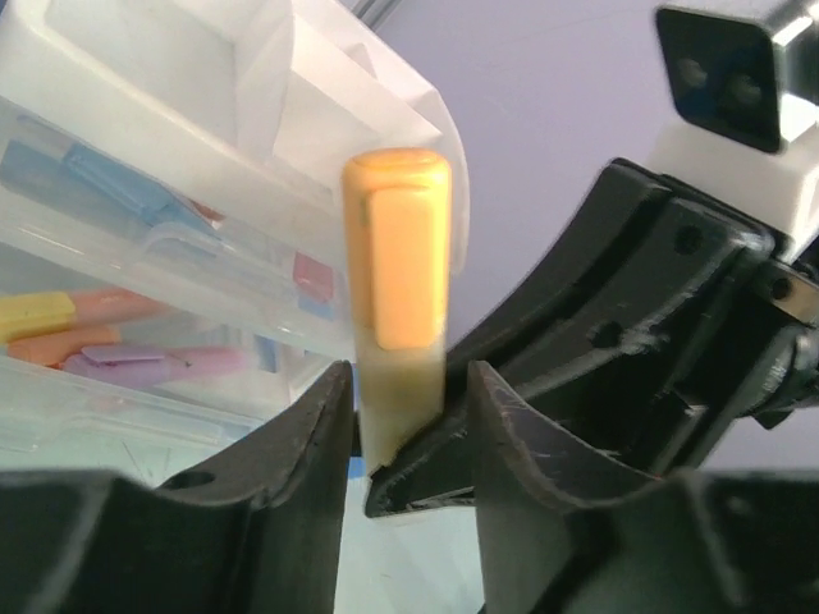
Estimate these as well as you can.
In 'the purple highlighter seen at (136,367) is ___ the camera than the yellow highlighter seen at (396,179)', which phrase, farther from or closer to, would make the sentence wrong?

Closer to.

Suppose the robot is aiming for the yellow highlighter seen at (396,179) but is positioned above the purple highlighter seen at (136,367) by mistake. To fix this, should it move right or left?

Right.

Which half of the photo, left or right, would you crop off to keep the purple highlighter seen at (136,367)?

Right.

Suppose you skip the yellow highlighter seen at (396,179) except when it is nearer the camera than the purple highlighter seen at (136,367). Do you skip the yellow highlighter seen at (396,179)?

No.

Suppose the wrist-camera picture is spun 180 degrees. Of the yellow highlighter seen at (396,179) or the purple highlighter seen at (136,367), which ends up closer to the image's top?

The purple highlighter.

